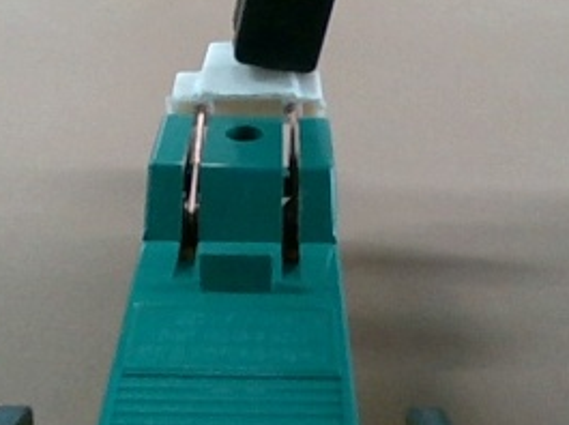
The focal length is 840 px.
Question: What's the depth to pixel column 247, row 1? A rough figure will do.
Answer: 20 cm

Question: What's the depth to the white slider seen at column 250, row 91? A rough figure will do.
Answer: 20 cm

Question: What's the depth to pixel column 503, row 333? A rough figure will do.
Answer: 21 cm

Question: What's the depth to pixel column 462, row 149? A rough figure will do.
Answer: 30 cm

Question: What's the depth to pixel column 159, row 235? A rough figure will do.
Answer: 18 cm

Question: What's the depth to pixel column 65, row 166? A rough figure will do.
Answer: 28 cm

